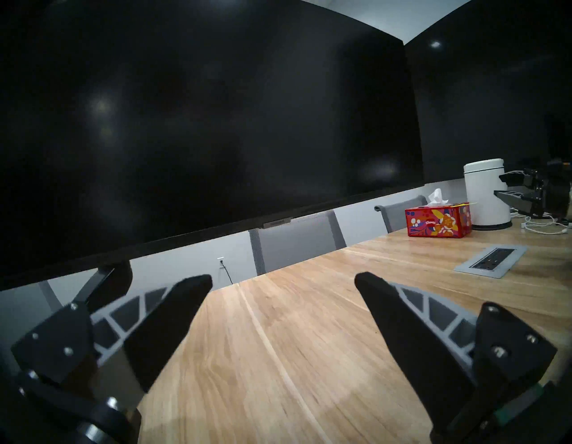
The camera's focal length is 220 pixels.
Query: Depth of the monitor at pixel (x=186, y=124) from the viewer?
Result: 24.4cm
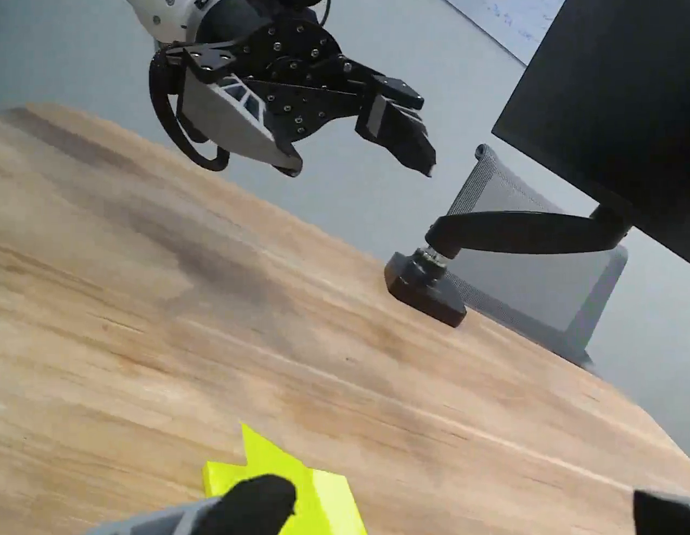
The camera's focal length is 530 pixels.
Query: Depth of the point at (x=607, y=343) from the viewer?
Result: 239.0cm
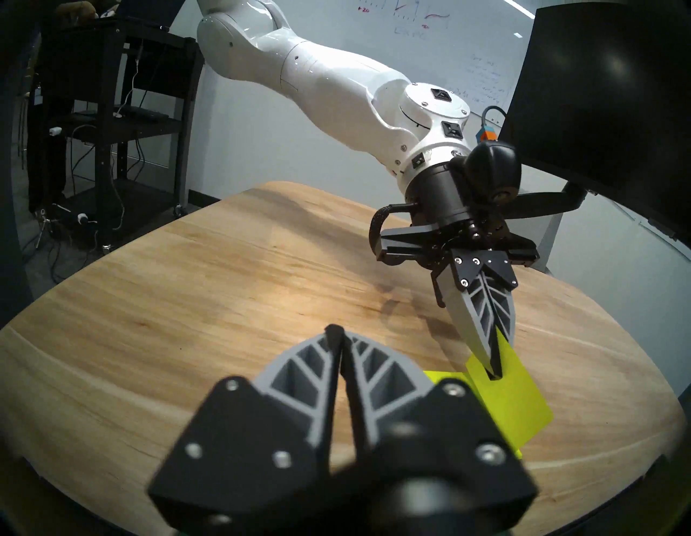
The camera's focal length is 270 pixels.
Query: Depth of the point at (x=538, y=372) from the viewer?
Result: 25.5cm
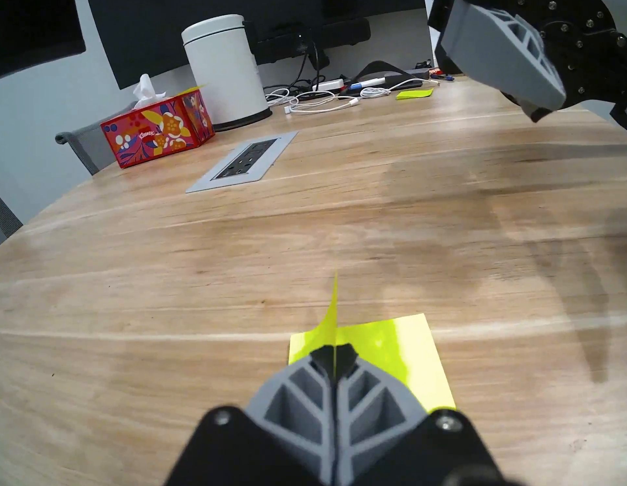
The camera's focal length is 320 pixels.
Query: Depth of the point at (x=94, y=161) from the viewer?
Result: 91.9cm
